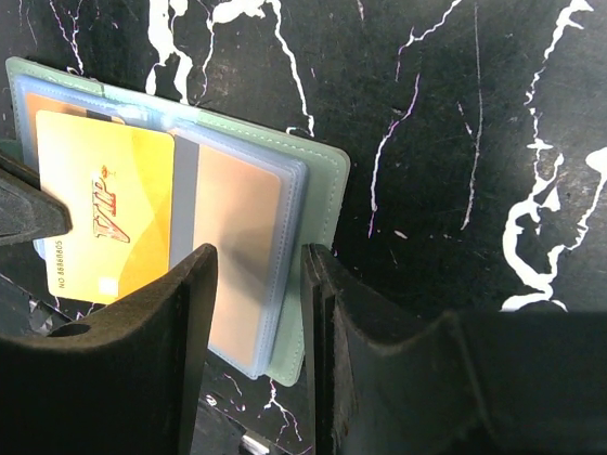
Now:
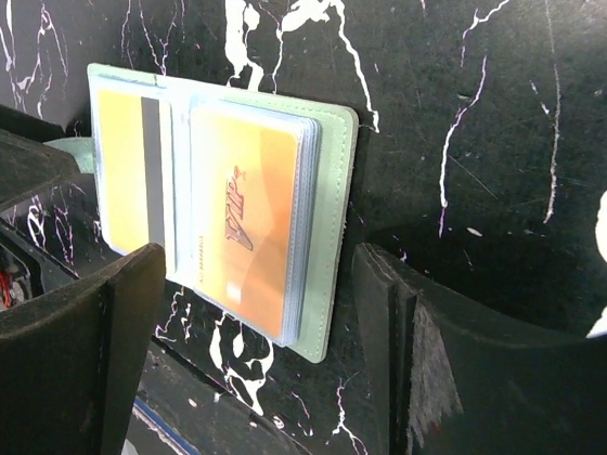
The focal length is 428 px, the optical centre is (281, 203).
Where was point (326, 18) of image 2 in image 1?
[262, 15]
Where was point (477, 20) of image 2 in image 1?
[413, 38]
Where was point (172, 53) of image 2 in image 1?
[85, 29]
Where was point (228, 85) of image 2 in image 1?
[153, 73]
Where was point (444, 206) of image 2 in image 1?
[374, 210]
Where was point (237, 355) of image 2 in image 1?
hidden
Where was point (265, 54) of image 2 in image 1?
[194, 44]
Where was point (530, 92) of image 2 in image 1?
[457, 113]
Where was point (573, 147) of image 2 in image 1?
[490, 166]
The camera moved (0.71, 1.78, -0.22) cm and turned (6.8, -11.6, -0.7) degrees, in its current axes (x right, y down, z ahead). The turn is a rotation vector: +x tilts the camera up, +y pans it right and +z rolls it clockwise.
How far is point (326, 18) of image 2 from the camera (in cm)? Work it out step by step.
In image 1: (262, 15)
Lens distortion: small
Corrected for the turn = (262, 15) rotated by (-6.8, 11.6, 0.7) degrees = (350, 71)
Shift in y = 71 - 18 = 53 px
Pixels from centre = 71 - 203 = -132 px
Depth = (focal length * move down - pixels from centre * move ahead) / shift = (428 * 1.78 - (-132) * (-0.22)) / 53 = (761.84 - 29.04) / 53 = 732.8 / 53 = 13.8 cm
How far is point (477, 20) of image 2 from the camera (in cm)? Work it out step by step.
In image 1: (413, 38)
Lens distortion: small
Corrected for the turn = (413, 38) rotated by (-6.8, 11.6, 0.7) degrees = (510, 85)
Shift in y = 85 - 20 = 65 px
Pixels from centre = 85 - 203 = -118 px
Depth = (focal length * move down - pixels from centre * move ahead) / shift = (428 * 1.78 - (-118) * (-0.22)) / 65 = (761.84 - 25.96) / 65 = 735.88 / 65 = 11.3 cm
